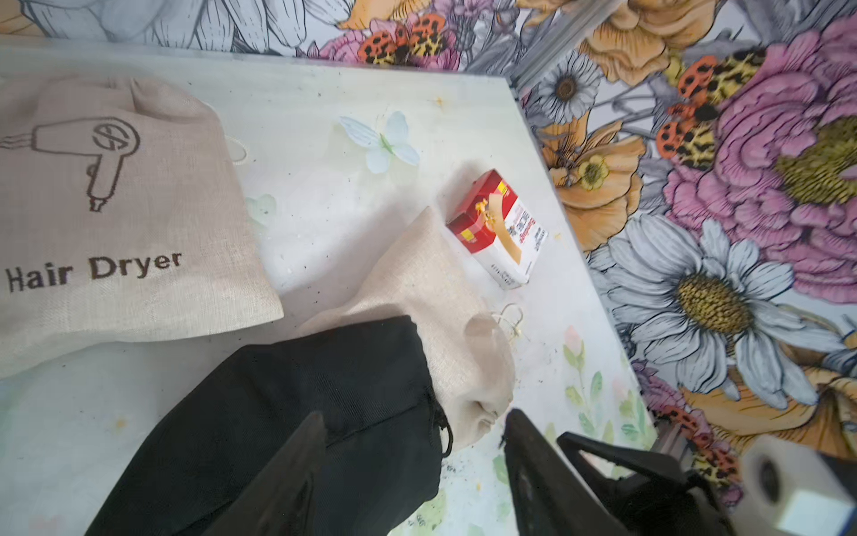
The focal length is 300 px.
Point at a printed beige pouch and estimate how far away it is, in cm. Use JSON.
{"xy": [116, 209], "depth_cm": 19.7}
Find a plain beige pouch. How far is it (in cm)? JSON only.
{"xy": [418, 288], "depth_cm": 29.9}
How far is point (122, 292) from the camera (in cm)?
19.4
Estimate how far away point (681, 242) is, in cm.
53.0
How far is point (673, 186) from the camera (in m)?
0.520
